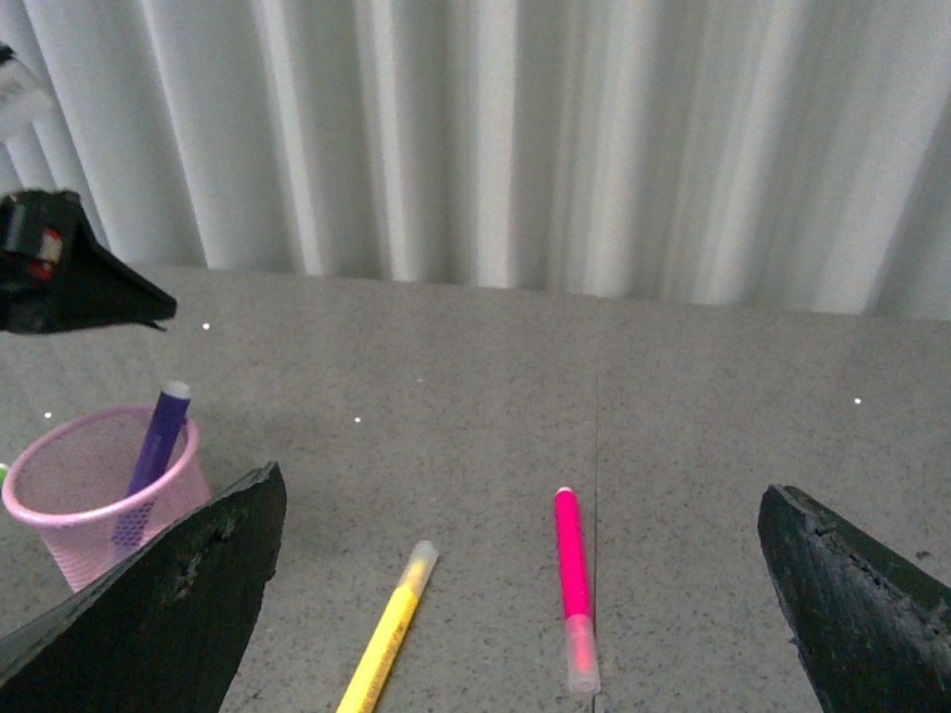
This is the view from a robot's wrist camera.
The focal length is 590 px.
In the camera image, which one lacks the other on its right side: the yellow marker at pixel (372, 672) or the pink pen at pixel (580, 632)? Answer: The pink pen
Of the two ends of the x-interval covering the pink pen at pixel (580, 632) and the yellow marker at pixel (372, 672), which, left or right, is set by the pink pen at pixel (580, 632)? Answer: Right
